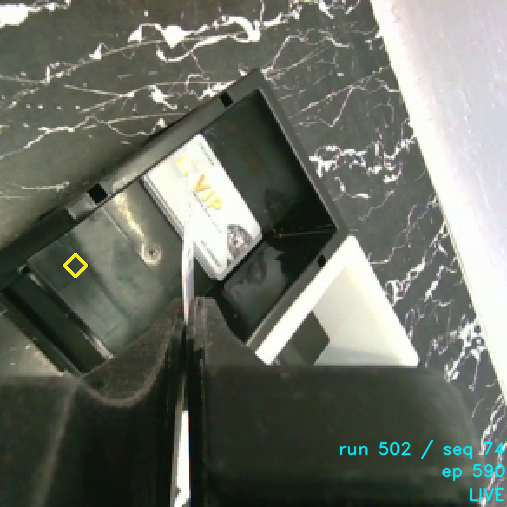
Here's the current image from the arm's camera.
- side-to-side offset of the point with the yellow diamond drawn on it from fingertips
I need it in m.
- Left 0.072m.
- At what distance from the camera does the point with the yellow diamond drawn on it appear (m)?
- 0.249m.
